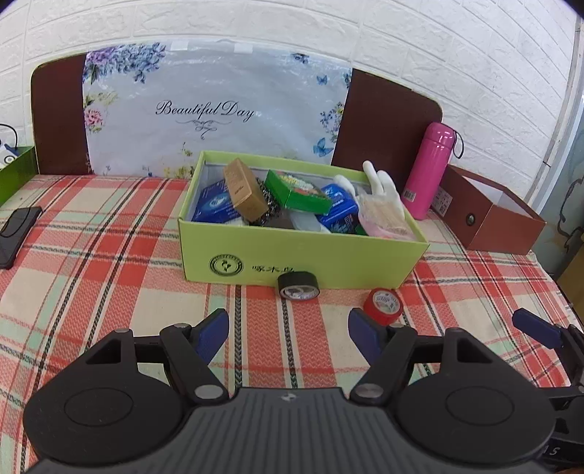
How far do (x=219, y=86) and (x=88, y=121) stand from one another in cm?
26.4

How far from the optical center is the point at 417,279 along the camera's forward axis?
0.372m

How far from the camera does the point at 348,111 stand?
0.433 metres

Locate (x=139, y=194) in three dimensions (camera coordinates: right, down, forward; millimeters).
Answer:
(-249, -87, 401)

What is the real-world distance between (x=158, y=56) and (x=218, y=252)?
35.7cm

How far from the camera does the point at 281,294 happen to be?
0.292 metres

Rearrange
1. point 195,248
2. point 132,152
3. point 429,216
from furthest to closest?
point 429,216 > point 132,152 > point 195,248

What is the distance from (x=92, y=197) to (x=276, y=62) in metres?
0.382

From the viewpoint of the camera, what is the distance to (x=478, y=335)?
0.988ft

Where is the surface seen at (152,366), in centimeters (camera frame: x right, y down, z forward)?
(-11.8, 10.5, 19.9)

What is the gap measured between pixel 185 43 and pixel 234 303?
411 millimetres

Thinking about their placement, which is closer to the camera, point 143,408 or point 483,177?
point 143,408

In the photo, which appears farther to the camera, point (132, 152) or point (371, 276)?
point (132, 152)

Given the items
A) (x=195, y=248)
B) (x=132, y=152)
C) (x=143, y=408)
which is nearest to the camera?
(x=143, y=408)

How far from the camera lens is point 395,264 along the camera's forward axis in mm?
308

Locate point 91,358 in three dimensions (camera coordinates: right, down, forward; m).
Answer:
(-0.064, 0.037, 0.065)

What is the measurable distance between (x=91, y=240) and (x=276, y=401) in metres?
0.366

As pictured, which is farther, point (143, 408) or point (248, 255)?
point (248, 255)

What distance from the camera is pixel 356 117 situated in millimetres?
441

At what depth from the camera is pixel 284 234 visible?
0.257m

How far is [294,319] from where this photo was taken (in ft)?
0.922

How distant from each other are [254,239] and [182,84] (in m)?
0.320

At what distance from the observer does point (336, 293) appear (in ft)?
1.062
